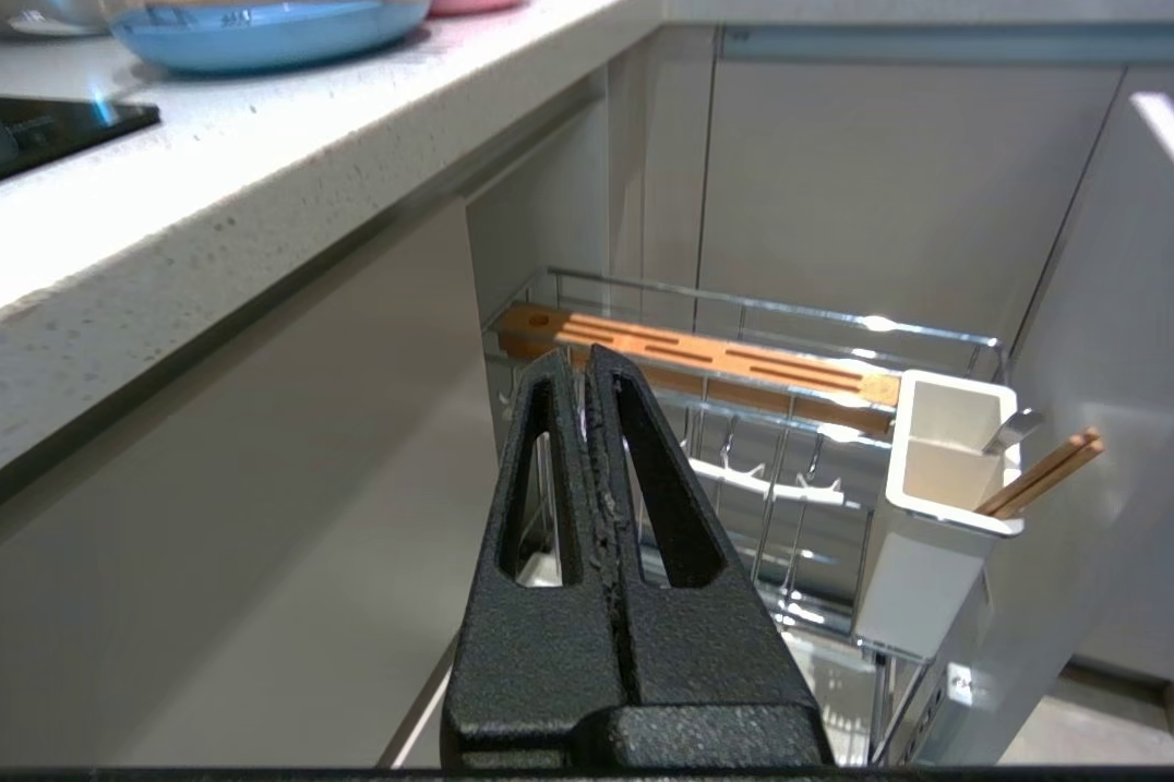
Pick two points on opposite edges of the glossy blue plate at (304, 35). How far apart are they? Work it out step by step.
Real span: about 16.0 cm
Opposite edges: (119, 40), (407, 33)
Span in pixels = sqrt((407 - 119)^2 + (40 - 33)^2) = 288 px
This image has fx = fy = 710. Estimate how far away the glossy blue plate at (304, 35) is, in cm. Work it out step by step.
Distance from the camera = focal length * real span / span in pixels = 710 * 16.0 / 288 = 39.4 cm
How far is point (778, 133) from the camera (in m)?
0.671
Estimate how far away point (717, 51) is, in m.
0.654
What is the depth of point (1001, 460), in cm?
49.0
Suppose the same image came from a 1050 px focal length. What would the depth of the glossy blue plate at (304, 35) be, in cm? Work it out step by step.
Distance from the camera = focal length * real span / span in pixels = 1050 * 16.0 / 288 = 58.3 cm
